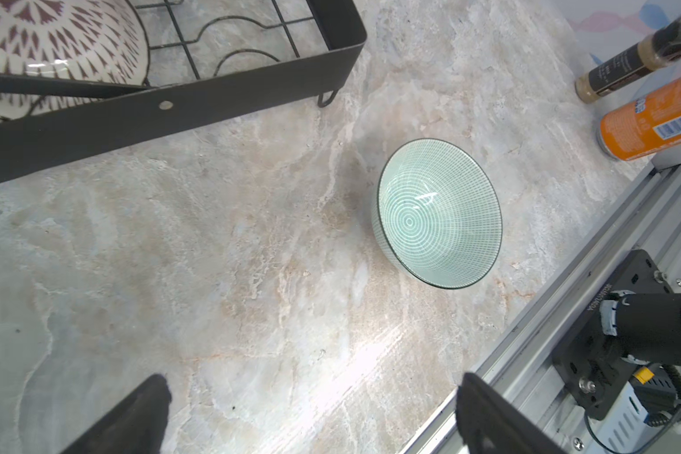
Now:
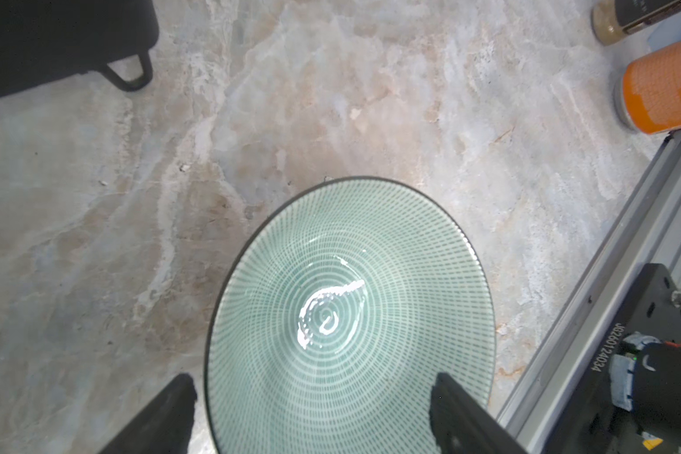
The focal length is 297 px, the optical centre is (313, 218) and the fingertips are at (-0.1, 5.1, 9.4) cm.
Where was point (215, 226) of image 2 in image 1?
[353, 172]
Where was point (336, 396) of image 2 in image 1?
[416, 259]
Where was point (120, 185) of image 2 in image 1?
[314, 147]
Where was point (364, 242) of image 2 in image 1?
[431, 181]
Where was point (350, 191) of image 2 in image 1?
[426, 146]
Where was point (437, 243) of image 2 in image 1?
[473, 184]
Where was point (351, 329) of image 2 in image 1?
[423, 232]
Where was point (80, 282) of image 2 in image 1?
[297, 186]
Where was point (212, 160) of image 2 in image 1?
[352, 141]
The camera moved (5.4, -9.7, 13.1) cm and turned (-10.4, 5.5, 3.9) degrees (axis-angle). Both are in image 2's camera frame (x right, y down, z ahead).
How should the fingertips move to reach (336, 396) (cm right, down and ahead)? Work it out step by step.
Same point in image 1: (416, 259)
Lens distortion: small
Corrected for the turn = (416, 259) rotated by (10.4, -5.5, -3.9) degrees = (385, 199)
Disparity in y = 199 - 396 = -197 px
Pixels from centre = 199 - 218 = -19 px
Depth = (focal length * move down - pixels from centre * move ahead) / disparity = (297 * (-9.7) - (-19) * 13.1) / (-197) = (-2880.9 - (-248.9)) / (-197) = -2632 / (-197) = 13.4 cm
Right of the camera ~ 1.0 cm
Down from the camera ~ 7.5 cm
Offset = (right, down, depth) - fingertips = (1.0, 7.5, 13.4) - (-0.1, 5.1, 9.4) = (1.1, 2.4, 4.0) cm
Between the fingers? no
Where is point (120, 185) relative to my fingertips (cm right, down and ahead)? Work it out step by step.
Same point in image 1: (314, 147)
Lens distortion: small
Corrected for the turn = (314, 147) rotated by (10.4, -5.5, -3.9) degrees = (277, 87)
Disparity in x = 277 - 120 = 157 px
Pixels from centre = 277 - 313 = -36 px
Depth = (focal length * move right - pixels from centre * move ahead) / disparity = (297 * 5.4 - (-36) * 13.1) / 157 = (1603.8 - (-471.6)) / 157 = 2075.4 / 157 = 13.2 cm
Right of the camera = (x - centre x) * depth / focal length = (120 - 313) * 13.2 / 297 = -8.6 cm
Down from the camera = (y - centre y) * depth / focal length = (185 - 218) * 13.2 / 297 = -1.5 cm
Offset = (right, down, depth) - fingertips = (-8.6, -1.5, 13.2) - (-0.1, 5.1, 9.4) = (-8.5, -6.6, 3.8) cm
Between the fingers? no
